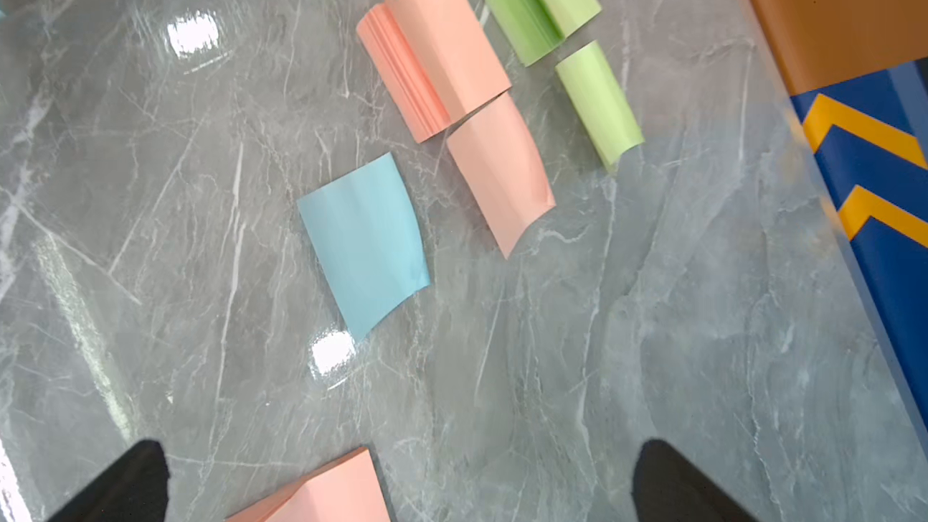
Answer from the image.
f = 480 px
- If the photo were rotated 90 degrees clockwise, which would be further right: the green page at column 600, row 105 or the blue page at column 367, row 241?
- The green page
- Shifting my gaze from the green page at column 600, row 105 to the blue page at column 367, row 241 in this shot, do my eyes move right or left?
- Left
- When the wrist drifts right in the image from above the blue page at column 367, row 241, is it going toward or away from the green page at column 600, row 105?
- Toward
